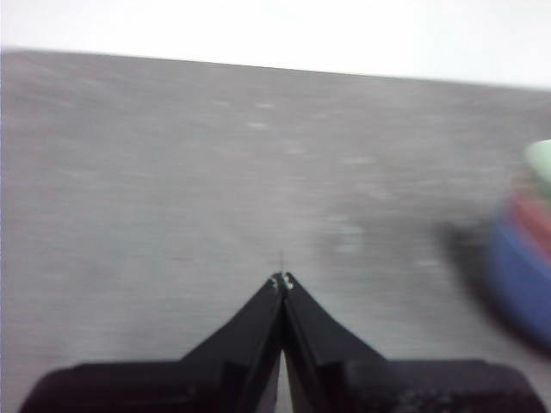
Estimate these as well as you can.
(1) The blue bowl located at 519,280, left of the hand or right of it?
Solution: right
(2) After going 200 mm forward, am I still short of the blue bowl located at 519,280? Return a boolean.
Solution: false
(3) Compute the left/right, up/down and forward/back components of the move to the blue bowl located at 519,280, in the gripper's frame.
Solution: right: 157 mm, down: 64 mm, forward: 111 mm
